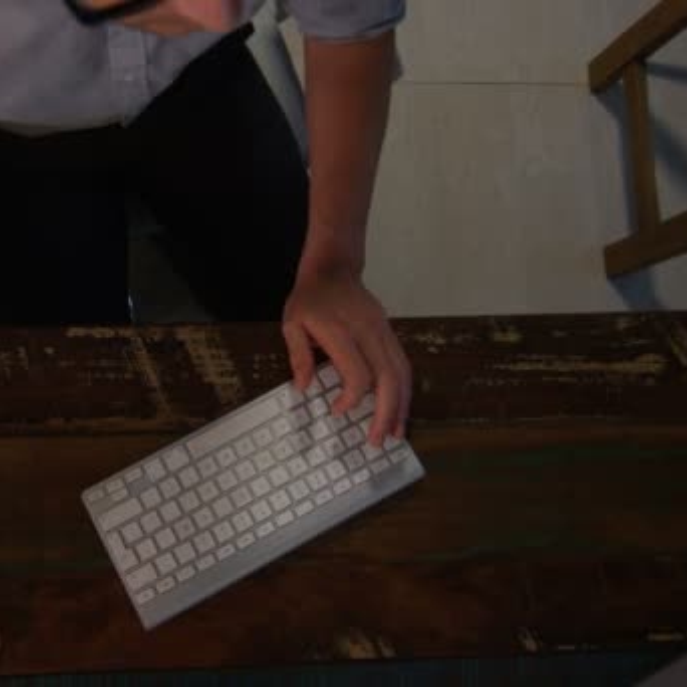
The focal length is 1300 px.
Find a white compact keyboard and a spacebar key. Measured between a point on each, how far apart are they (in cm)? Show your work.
White compact keyboard: pixel (244, 495), depth ≈ 114.2 cm
Spacebar key: pixel (234, 426), depth ≈ 115.7 cm
Offset in the image plane ≈ 6.0 cm
Depth offset = 115.7 - 114.2 = 1.5 cm
Total distance = √(offset in the image plane² + depth offset²) = √(6.0² + 1.5²) = 6.2 cm
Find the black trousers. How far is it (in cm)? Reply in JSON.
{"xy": [89, 189], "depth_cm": 138.6}
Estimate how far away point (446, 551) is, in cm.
115.0
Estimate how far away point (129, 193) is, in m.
1.438
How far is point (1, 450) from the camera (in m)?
1.156
